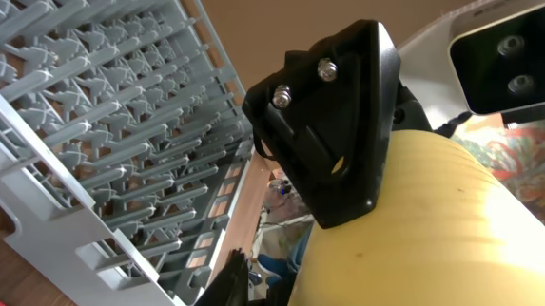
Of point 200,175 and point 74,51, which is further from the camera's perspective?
point 200,175

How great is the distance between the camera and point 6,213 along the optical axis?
284 millimetres

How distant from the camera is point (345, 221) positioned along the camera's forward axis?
0.081m

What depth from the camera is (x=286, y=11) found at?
2.363ft

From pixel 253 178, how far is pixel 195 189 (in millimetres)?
377

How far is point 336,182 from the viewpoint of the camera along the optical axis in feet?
0.287

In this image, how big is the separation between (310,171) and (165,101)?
476mm

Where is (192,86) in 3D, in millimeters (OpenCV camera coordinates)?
(-153, -128, 596)

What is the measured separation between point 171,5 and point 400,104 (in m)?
0.574

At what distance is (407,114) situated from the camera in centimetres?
14.4

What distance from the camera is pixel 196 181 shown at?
0.544 meters

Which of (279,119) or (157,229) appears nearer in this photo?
(279,119)

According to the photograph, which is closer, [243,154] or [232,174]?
[232,174]

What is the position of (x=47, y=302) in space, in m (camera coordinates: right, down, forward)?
(-0.213, 0.142, 0.290)

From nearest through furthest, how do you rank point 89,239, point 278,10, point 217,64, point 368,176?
point 368,176 → point 89,239 → point 217,64 → point 278,10

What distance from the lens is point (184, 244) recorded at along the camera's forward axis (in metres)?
0.428

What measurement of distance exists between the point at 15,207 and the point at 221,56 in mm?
470

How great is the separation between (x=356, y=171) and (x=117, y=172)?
0.921ft

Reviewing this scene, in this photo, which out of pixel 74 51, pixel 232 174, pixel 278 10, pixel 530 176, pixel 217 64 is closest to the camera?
pixel 74 51

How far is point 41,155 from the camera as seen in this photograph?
0.229 meters

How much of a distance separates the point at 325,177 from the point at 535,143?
10.787 ft

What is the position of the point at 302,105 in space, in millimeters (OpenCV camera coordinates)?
(12, -19, 124)

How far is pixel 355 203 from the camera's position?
0.079 meters
